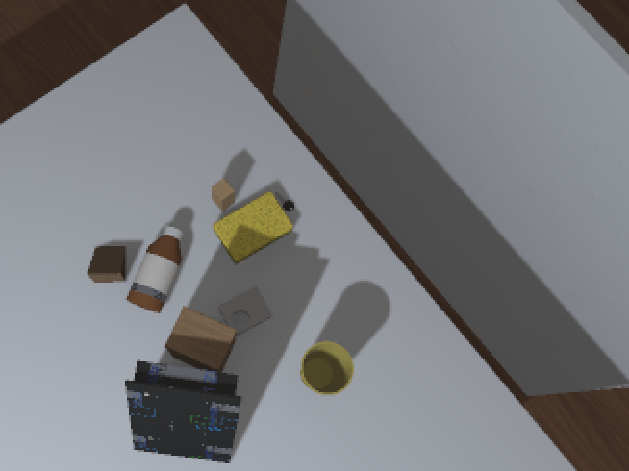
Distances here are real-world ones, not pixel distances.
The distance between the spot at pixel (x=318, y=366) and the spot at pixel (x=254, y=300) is 139 mm.
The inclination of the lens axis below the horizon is 74°.
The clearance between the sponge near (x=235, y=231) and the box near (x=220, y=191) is 15 mm.
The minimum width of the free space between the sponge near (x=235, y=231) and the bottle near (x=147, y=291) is 48 mm.
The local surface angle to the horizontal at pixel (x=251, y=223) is 0°.
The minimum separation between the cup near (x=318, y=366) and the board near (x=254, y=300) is 82 mm.
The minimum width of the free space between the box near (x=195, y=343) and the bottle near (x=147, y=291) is 44 mm.
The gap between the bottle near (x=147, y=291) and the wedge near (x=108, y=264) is 16 mm.
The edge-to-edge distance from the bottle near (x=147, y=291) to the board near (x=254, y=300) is 78 mm.
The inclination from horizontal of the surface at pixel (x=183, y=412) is 69°.
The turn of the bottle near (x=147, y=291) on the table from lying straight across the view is 71°.
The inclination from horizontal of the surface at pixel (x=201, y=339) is 0°.
